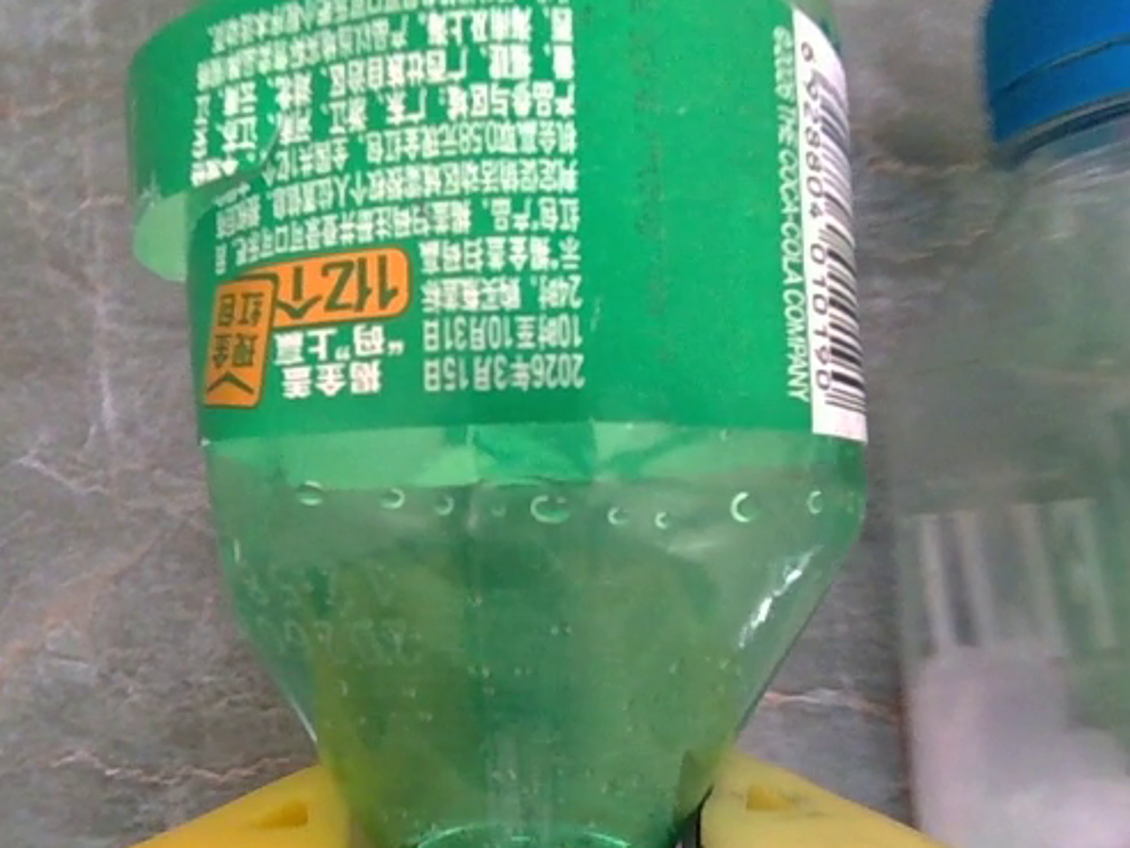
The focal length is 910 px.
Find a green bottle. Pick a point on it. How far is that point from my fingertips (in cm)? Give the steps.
Where the fingertips would meet: pixel (537, 810), depth ≈ 9.4 cm
Green bottle: pixel (494, 191), depth ≈ 6.0 cm
Forward = object depth - fingertip depth = 6.0 - 9.4 = -3.4 cm
Right of the fingertips ≈ -0.3 cm
Down from the fingertips ≈ -5.3 cm
Total distance = √(forward² + right² + down²) = √((-3.4)² + (-0.3)² + (-5.3)²) = 6.3 cm
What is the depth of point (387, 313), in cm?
6.0
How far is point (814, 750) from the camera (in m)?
0.130
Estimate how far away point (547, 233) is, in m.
0.060
